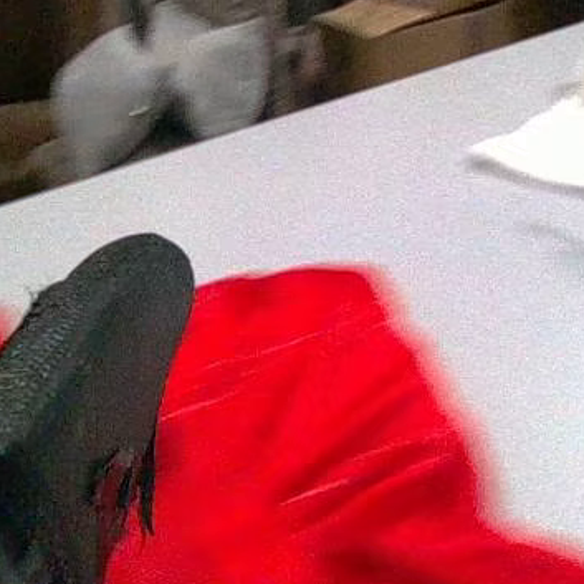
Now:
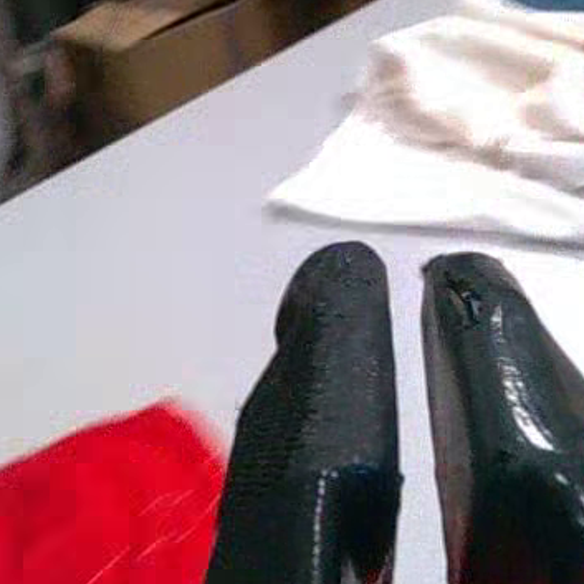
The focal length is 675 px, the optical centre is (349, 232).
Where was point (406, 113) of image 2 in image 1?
out of view
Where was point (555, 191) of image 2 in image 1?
out of view
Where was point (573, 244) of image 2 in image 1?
out of view
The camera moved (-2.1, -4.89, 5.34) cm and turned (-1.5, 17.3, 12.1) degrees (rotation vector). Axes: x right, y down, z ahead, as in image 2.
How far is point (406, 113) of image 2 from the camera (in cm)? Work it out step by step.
Match in image 1: out of view, so can't triangulate
Estimated depth ≈ 45.2 cm
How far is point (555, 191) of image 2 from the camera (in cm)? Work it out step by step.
Match in image 1: out of view, so can't triangulate
Estimated depth ≈ 36.7 cm
